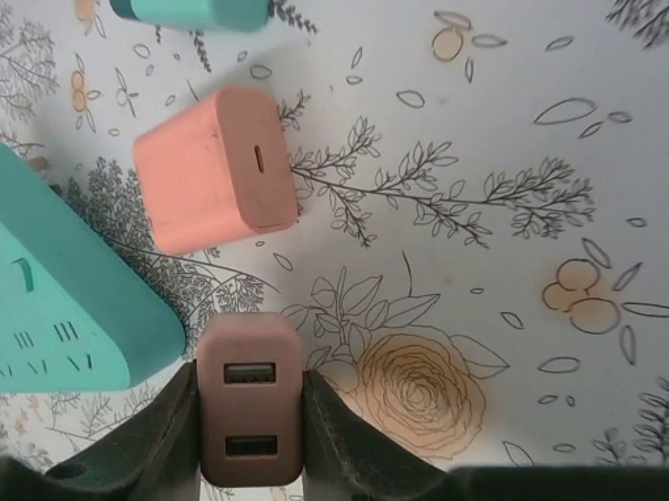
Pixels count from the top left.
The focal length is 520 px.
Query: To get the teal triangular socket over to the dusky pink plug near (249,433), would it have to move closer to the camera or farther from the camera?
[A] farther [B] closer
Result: [B] closer
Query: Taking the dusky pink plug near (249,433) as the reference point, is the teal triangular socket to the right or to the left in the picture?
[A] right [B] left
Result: [B] left
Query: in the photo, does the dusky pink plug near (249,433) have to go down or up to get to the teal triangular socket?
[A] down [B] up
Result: [B] up
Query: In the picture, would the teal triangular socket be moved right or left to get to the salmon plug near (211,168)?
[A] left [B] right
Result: [B] right
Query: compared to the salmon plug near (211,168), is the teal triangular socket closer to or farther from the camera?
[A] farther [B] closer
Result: [A] farther
